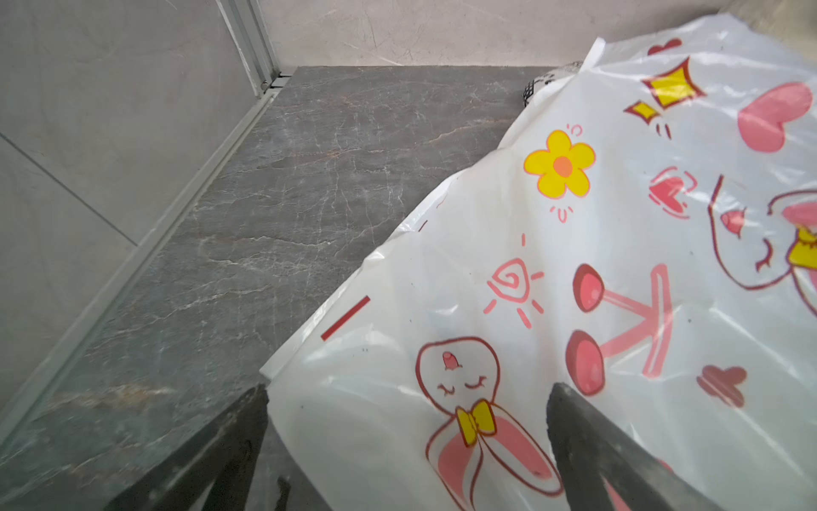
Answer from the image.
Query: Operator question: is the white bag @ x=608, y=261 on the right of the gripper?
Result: Yes.
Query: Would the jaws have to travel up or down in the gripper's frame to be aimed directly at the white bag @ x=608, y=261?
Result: Up.
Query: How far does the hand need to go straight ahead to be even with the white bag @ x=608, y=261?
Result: 5.2 centimetres.
